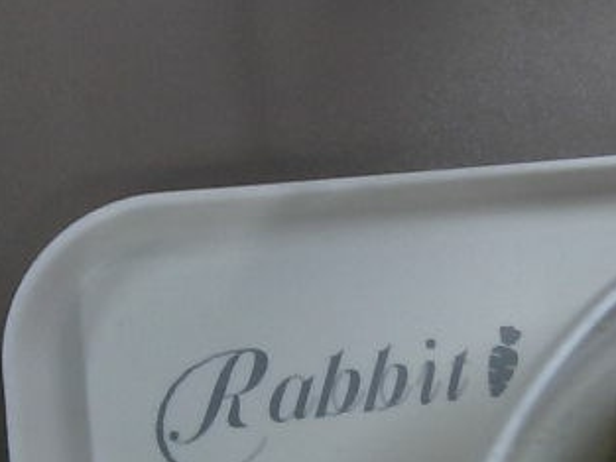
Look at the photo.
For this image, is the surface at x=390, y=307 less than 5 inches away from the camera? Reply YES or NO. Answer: NO
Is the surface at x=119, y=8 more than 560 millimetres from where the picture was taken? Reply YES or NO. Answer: NO
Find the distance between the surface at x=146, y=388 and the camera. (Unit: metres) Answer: Approximately 0.209 metres
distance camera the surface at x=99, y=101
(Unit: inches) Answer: Approximately 8.7 inches
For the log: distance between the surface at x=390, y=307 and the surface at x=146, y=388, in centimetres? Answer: Approximately 6.0 centimetres
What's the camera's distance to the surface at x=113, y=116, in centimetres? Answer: Approximately 22.1 centimetres
